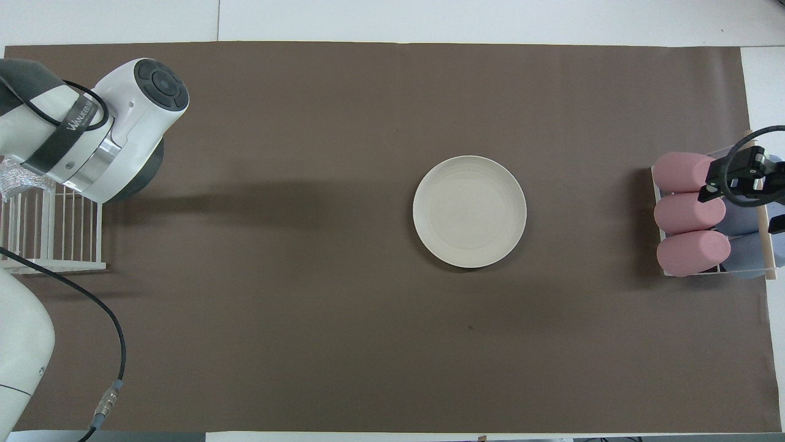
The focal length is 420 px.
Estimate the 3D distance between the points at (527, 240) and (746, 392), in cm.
50.8
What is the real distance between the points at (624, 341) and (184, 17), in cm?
113.9
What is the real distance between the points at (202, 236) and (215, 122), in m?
0.239
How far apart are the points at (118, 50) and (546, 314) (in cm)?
105.8
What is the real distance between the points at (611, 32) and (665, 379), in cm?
72.2
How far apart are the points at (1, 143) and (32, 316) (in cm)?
17.9
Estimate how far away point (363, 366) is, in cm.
82.6
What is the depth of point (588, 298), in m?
0.841
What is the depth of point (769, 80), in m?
0.890
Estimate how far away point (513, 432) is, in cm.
81.4
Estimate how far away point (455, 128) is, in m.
0.882
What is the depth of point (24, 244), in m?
0.706
